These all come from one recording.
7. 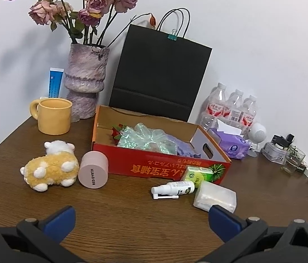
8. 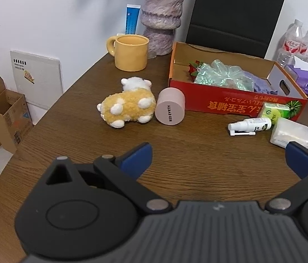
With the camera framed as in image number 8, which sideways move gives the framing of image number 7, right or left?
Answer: right
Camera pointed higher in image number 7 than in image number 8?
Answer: yes
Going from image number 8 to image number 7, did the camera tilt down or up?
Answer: up
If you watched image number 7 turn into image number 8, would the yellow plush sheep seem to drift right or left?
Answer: right
